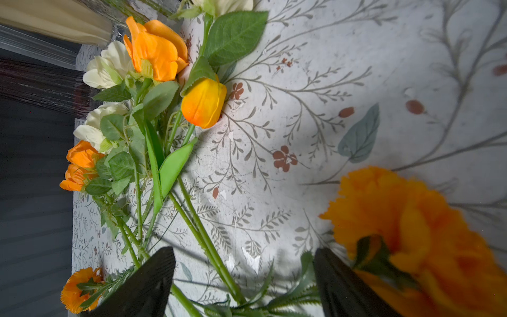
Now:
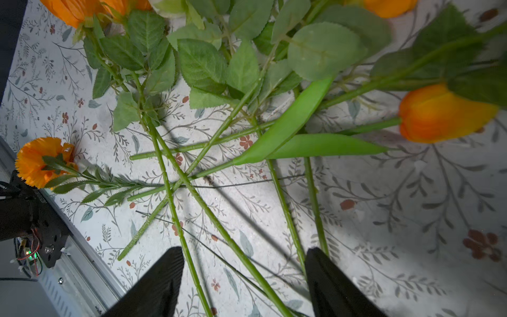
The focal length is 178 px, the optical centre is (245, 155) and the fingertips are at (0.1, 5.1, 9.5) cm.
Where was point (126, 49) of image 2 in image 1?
[99, 183]
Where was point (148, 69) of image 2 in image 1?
[115, 186]
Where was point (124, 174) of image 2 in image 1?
[123, 268]
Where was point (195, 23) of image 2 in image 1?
[114, 146]
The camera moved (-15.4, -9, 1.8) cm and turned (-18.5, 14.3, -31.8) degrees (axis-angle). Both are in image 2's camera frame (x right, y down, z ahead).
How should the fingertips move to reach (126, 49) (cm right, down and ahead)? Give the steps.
In image 1: (99, 183)
Lens distortion: small
Corrected for the turn = (99, 183) rotated by (18.5, -14.3, 31.8) degrees = (14, -5)
Disparity in x = 14 − 126 = -112 px
Pixels from centre = 14 − 245 = -231 px
Depth = (focal length × move right − pixels from centre × move ahead) ÷ disparity = (178 × (-15.4) − (-231) × 1.8) ÷ (-112) = (-2741.2 − (-415.8)) ÷ (-112) = -2325.4 ÷ (-112) = 20.8 cm
Right of the camera ≈ -13.9 cm
Down from the camera ≈ -11.6 cm
From the fingertips = (right, down, depth) − fingertips = (-13.9, -11.6, 20.8) − (0.1, 5.1, 9.5) = (-14.0, -16.7, 11.3) cm
Would the fingertips close on that exact spot? no
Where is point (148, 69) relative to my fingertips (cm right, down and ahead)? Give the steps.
In image 1: (115, 186)
Lens distortion: small
Corrected for the turn = (115, 186) rotated by (18.5, -14.3, 31.8) degrees = (40, 16)
Disparity in x = 40 − 148 = -108 px
Pixels from centre = 40 − 245 = -205 px
Depth = (focal length × move right − pixels from centre × move ahead) ÷ disparity = (178 × (-15.4) − (-205) × 1.8) ÷ (-108) = (-2741.2 − (-369)) ÷ (-108) = -2372.2 ÷ (-108) = 22.0 cm
Right of the camera ≈ -12.0 cm
Down from the camera ≈ -9.8 cm
From the fingertips = (right, down, depth) − fingertips = (-12.0, -9.8, 22.0) − (0.1, 5.1, 9.5) = (-12.1, -14.9, 12.5) cm
Would the fingertips close on that exact spot? no
